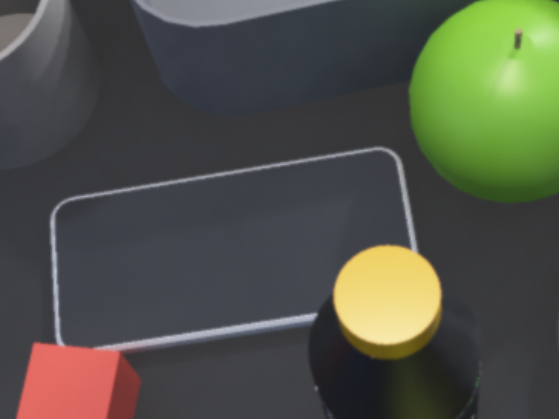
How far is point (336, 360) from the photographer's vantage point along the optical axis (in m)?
0.37

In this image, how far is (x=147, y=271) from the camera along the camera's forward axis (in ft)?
1.69

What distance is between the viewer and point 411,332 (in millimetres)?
342

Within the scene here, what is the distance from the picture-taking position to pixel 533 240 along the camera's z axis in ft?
1.67
